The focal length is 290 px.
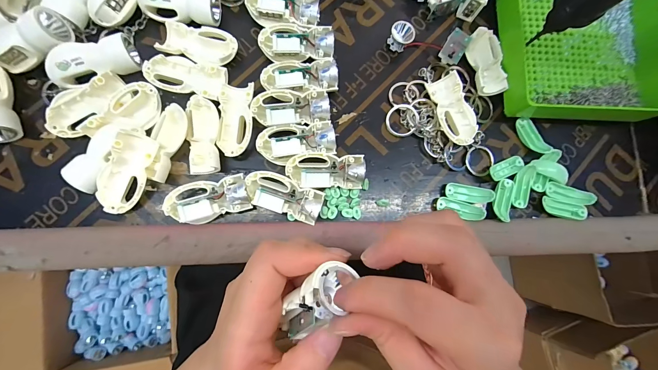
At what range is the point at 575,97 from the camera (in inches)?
11.11

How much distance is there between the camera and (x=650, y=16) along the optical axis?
0.932 ft

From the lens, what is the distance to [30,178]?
24.4 centimetres

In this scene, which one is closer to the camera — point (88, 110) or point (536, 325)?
point (88, 110)

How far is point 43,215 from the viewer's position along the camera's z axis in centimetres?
24.0

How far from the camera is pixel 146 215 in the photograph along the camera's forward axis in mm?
247

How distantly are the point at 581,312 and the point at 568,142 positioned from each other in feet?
2.388

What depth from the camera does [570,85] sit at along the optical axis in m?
0.286

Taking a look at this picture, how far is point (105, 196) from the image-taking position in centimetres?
23.7

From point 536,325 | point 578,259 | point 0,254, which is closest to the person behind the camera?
point 0,254

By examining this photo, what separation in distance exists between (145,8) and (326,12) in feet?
0.531

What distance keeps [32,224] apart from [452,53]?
39.1 centimetres

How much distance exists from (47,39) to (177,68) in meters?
0.091

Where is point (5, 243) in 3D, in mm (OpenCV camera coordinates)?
(-249, 45, 225)

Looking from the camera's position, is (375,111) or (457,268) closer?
(457,268)

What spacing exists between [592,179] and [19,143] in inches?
20.51

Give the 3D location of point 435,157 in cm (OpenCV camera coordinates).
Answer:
(10.0, -2.6, 27.4)

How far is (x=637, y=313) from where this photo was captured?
90.2cm

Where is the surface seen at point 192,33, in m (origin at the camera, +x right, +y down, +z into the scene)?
(-0.123, -0.136, 0.262)

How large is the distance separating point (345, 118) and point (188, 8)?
16.7cm

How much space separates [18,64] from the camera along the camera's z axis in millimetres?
242

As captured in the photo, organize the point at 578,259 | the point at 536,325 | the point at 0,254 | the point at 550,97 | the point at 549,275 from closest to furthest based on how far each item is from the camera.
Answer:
1. the point at 0,254
2. the point at 550,97
3. the point at 578,259
4. the point at 549,275
5. the point at 536,325

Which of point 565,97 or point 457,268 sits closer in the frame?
point 457,268
